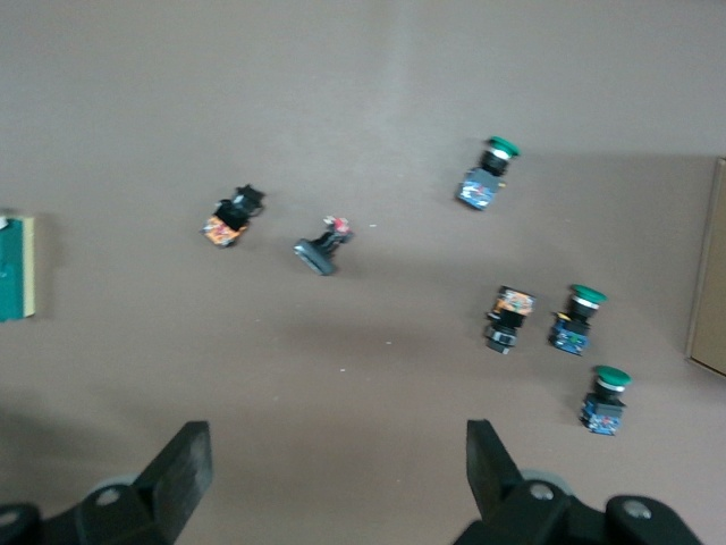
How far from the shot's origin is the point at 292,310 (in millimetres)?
540

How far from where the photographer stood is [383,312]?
1.770ft

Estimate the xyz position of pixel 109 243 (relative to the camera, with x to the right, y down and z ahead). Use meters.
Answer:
(-0.311, -0.037, 0.529)

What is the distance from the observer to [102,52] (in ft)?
1.612

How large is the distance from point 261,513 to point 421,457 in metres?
0.231

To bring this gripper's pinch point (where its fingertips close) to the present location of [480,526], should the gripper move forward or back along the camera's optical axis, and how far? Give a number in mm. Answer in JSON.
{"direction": "back", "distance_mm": 78}

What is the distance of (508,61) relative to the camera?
1.601ft

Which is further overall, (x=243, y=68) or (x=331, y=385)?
(x=331, y=385)

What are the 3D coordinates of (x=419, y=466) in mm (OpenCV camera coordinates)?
(70, 252, 575)

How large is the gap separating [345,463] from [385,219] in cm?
32.3

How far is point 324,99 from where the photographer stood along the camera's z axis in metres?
0.497

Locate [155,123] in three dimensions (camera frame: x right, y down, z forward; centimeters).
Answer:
(-24.3, -17.5, 50.4)

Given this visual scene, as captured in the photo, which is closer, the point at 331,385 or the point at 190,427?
the point at 190,427

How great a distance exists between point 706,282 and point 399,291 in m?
0.365

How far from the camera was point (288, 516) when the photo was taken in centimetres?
59.1

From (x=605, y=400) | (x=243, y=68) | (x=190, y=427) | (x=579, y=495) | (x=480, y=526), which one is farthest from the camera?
(x=579, y=495)

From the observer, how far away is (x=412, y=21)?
1.581 ft

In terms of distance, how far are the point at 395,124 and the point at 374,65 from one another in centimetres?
6.8

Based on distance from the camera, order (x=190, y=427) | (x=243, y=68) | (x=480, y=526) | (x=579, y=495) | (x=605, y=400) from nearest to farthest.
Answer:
(x=480, y=526) < (x=190, y=427) < (x=243, y=68) < (x=605, y=400) < (x=579, y=495)

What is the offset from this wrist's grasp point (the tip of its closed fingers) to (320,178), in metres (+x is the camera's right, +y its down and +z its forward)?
(-0.042, -0.171, 0.349)

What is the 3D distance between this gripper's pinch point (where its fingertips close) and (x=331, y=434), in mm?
432

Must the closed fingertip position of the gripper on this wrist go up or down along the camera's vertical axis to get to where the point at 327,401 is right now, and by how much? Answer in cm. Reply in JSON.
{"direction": "down", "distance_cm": 10.3}

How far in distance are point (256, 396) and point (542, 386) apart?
0.364 metres

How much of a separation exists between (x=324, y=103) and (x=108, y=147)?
0.259 meters

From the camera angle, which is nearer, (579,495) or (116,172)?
(116,172)

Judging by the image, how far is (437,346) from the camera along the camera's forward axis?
546 mm

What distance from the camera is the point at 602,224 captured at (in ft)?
1.700
